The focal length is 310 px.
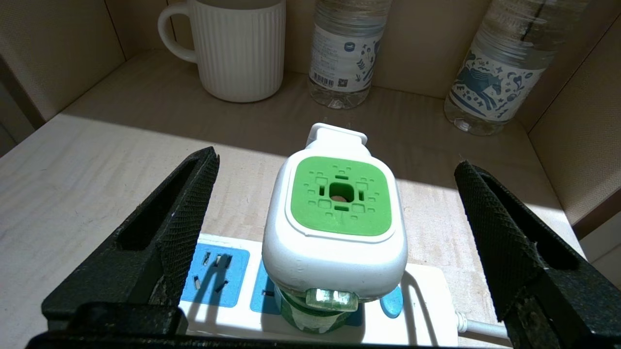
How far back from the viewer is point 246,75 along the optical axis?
0.974 ft

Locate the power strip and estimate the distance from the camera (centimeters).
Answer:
(427, 309), 16.2 centimeters

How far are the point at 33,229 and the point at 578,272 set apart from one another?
0.288 metres

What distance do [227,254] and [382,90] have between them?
0.915 ft

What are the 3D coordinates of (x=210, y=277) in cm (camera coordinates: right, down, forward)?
(-5.2, 5.3, 16.0)

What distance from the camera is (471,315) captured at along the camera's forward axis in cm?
19.1

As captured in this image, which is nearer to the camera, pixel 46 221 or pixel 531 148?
pixel 46 221

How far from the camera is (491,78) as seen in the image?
11.22 inches

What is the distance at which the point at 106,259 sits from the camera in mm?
69

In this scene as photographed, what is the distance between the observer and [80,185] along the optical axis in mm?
241

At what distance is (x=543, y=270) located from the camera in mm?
73

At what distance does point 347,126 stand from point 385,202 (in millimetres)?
217

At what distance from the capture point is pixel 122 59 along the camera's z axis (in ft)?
1.154

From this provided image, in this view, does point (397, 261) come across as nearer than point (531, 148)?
Yes

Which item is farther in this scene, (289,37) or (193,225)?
(289,37)

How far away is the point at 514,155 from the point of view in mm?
306

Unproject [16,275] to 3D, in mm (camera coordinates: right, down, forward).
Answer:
(-181, 62, 190)

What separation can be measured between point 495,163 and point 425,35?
149 millimetres
